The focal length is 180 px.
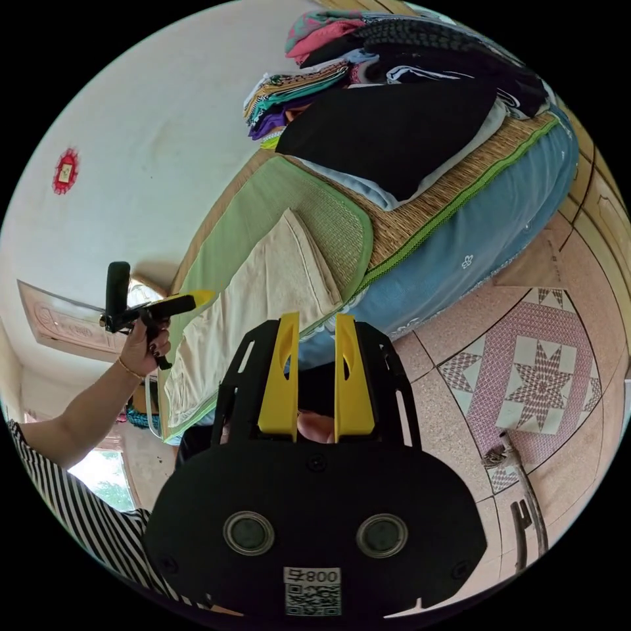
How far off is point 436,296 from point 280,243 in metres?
0.320

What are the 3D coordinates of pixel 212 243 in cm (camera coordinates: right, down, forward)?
(-46.7, -33.7, 70.0)

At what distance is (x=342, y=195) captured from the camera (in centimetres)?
30.1

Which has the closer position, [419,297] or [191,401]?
[419,297]

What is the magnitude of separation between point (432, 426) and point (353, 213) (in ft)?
2.737

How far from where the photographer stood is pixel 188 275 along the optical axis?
2.823 ft

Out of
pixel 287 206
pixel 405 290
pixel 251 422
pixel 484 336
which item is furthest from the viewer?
pixel 484 336

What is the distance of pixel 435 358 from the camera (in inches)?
27.19

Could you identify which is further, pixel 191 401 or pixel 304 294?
pixel 191 401

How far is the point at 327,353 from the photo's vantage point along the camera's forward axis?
0.346m

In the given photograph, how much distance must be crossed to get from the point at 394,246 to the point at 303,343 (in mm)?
203

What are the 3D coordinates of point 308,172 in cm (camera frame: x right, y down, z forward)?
(-2.6, -38.9, 39.7)

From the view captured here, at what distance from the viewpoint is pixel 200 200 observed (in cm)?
86.7

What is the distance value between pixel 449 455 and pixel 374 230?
88.3cm

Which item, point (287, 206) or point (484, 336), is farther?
point (484, 336)

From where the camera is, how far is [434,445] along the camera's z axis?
586 millimetres

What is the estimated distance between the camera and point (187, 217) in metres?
0.900

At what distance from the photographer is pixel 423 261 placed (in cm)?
22.5

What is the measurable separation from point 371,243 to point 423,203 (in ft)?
0.328

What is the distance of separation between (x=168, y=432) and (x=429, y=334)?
145.4cm

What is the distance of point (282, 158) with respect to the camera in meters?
0.527

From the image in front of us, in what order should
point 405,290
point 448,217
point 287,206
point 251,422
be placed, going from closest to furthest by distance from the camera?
point 251,422
point 448,217
point 405,290
point 287,206

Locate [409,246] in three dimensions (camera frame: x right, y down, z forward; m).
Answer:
(0.118, -0.095, 0.213)
